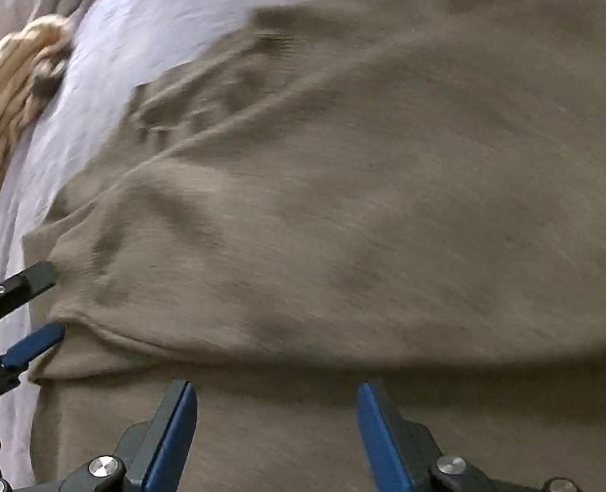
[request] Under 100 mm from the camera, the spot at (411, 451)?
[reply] yes
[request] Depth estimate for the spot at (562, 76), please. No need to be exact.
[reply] about 121 mm
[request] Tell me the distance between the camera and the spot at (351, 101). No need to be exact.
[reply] about 165 mm
